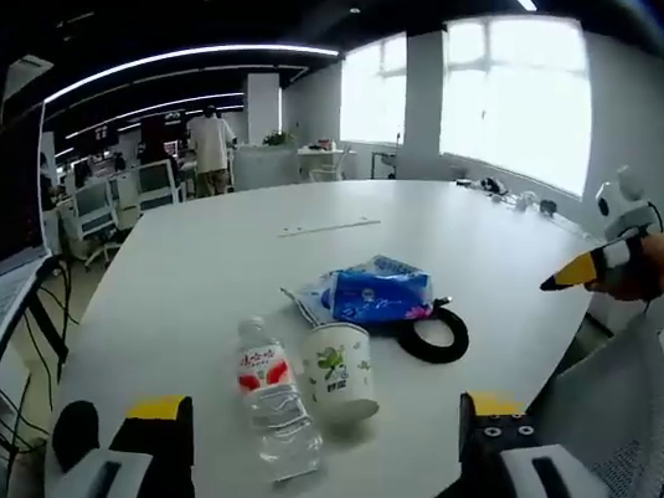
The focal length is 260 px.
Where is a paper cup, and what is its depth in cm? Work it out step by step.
Position in the image: (335, 353)
Edge pixels: (307, 377), (370, 369)
Size in the image = sqrt((370 - 307)**2 + (377 - 369)**2) = 64 px
Physical size ~ 5.6 cm
Depth = focal length * physical size / size in the image = 260 * 5.6 / 64 = 22.8 cm
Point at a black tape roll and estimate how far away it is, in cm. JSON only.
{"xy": [437, 354], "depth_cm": 28.8}
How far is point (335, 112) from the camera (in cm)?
421.4
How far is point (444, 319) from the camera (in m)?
0.34
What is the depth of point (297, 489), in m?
0.17
